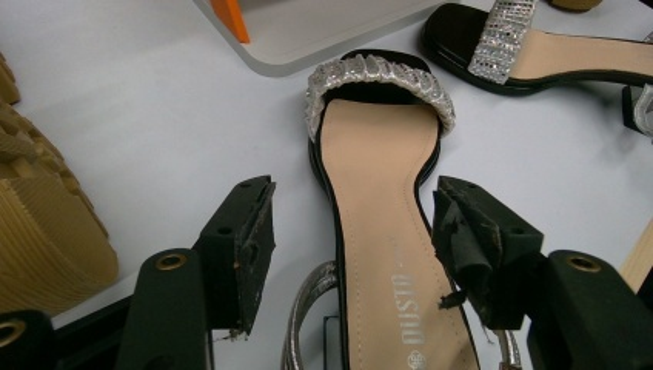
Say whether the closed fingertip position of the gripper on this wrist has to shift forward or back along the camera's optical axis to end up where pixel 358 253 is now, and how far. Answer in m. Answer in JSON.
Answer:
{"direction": "forward", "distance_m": 0.031}

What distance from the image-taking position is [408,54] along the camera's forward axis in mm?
252

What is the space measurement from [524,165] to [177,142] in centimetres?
23.8

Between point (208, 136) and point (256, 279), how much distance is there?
0.147m

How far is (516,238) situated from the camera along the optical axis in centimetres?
7.1

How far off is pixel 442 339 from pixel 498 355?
74mm

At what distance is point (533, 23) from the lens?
335 mm

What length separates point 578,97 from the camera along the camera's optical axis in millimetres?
291

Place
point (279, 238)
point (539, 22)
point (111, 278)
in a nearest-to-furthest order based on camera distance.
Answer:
point (111, 278), point (279, 238), point (539, 22)

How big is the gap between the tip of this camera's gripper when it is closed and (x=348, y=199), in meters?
0.054

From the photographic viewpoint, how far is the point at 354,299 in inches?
5.15

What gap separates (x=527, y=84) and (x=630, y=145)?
0.102 meters

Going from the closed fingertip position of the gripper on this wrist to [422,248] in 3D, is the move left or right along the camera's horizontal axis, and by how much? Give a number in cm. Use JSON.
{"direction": "right", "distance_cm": 3.4}

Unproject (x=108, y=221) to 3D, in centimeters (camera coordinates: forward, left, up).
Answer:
(17.4, 11.4, -1.9)

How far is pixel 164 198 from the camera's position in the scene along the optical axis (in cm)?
18.5

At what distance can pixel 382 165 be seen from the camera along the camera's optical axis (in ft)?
0.645

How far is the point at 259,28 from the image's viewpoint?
0.251 m

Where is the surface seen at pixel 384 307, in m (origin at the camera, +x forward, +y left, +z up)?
(0.129, -0.022, -0.047)

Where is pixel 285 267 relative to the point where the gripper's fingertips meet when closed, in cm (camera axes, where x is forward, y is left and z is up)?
(6.4, 3.1, -3.6)

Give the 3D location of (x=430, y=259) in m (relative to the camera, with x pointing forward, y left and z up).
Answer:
(0.149, -0.046, -0.033)

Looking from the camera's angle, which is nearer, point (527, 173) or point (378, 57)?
point (378, 57)

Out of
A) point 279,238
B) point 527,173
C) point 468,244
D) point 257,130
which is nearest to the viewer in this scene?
point 468,244

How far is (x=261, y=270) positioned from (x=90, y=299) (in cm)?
12.1

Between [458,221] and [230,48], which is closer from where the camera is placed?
[458,221]

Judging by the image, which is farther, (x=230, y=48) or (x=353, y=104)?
(x=230, y=48)

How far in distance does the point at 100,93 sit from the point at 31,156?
0.356ft

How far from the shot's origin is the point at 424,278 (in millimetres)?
140
